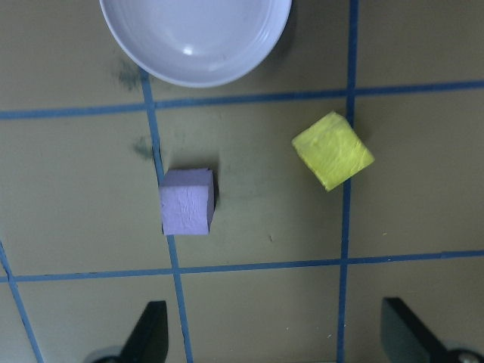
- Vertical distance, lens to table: 42.3 cm
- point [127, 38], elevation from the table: 1.8 cm
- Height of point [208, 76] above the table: 1.6 cm
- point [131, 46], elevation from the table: 2.1 cm
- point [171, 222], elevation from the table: 6.0 cm
